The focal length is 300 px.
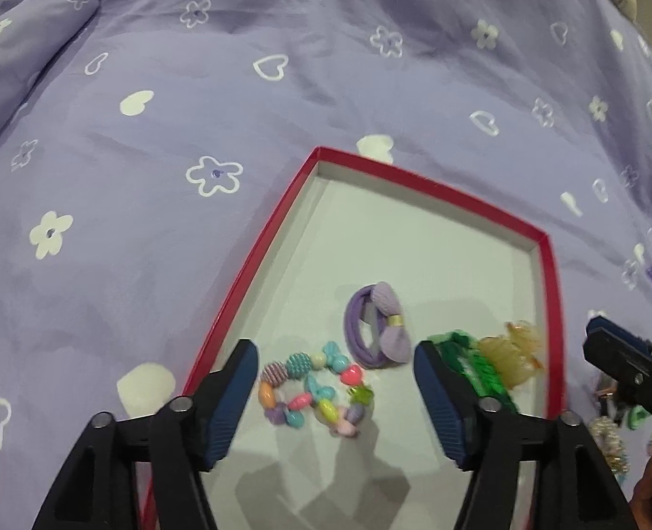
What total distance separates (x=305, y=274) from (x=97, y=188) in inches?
7.08

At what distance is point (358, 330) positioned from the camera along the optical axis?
0.558 feet

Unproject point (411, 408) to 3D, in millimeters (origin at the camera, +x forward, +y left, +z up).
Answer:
(152, -48, -83)

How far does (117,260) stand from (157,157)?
0.091 m

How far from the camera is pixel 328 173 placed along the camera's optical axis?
0.232 metres

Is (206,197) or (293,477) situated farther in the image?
(206,197)

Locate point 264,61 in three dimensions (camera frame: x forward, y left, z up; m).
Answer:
(0.256, 0.066, 0.215)

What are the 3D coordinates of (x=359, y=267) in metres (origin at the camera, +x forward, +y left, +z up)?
(0.196, -0.022, -0.002)

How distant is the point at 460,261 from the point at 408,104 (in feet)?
0.570

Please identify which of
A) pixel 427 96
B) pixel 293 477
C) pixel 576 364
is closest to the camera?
pixel 293 477

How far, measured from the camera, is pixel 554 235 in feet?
0.778

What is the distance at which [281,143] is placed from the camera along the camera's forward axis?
230 mm

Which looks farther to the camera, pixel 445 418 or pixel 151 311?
pixel 151 311

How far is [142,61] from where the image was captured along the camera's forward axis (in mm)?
235

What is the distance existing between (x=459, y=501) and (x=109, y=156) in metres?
0.357

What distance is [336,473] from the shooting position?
129 millimetres

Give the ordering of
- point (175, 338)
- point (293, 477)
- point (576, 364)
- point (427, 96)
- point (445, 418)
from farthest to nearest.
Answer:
point (427, 96) → point (576, 364) → point (175, 338) → point (293, 477) → point (445, 418)

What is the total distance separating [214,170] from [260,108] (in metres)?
0.083

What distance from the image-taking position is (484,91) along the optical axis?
29.3cm

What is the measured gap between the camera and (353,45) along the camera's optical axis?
10.42 inches

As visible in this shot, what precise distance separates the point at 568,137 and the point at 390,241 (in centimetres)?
37.4

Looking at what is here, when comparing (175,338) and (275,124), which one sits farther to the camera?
(275,124)

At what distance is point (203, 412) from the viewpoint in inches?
2.82
